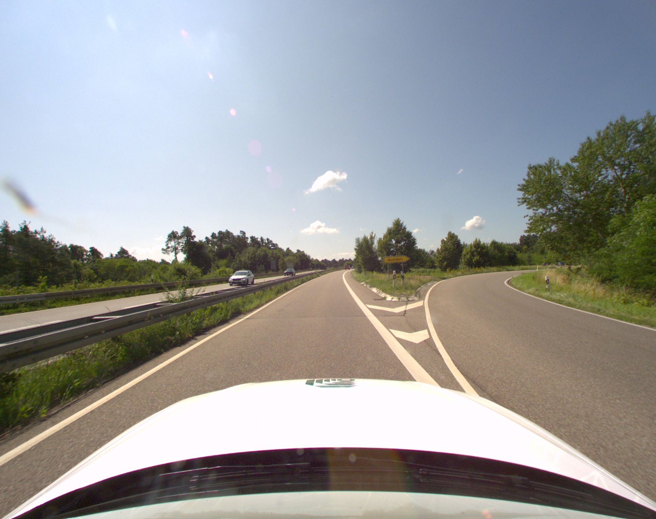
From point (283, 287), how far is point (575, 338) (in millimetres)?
17061

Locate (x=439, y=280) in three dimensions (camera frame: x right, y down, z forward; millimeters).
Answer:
(10200, 1910, 27955)

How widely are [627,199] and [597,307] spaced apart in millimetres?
30334

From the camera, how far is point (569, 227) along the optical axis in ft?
116

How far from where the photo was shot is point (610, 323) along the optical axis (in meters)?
7.84

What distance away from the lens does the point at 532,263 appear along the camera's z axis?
6666 centimetres

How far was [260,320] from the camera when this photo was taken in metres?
9.27

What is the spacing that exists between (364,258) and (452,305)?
1330 inches

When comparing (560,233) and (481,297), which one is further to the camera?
(560,233)

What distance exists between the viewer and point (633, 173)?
27676 mm

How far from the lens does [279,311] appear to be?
11051 mm

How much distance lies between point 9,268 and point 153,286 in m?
16.7

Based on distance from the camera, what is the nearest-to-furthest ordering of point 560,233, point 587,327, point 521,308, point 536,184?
point 587,327, point 521,308, point 536,184, point 560,233

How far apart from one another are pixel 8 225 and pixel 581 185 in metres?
45.9

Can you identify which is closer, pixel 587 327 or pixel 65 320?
pixel 587 327

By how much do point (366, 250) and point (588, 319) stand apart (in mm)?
36810

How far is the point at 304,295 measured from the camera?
677 inches

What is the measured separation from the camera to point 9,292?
6642 mm

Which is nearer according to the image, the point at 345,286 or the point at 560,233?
the point at 345,286

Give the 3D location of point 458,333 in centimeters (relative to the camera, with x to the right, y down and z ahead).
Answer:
(296, 166, 687)

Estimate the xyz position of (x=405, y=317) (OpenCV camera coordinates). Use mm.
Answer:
(2316, 1722, 9090)

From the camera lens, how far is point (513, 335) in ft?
21.6

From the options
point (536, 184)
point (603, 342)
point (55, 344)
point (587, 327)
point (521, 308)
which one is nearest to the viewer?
point (55, 344)
